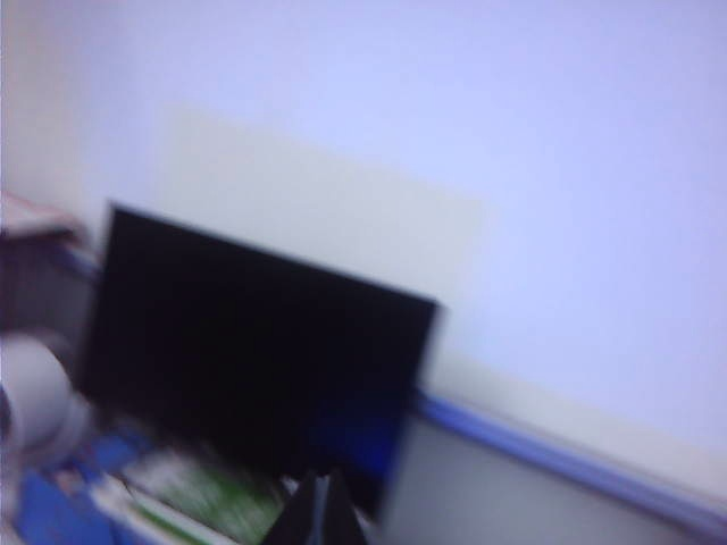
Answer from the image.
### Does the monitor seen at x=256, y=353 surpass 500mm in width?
no

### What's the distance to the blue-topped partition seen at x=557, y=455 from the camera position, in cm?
66.8cm

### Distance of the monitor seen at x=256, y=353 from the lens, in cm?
70.4cm

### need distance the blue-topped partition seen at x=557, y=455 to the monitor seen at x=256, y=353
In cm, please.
41.7cm

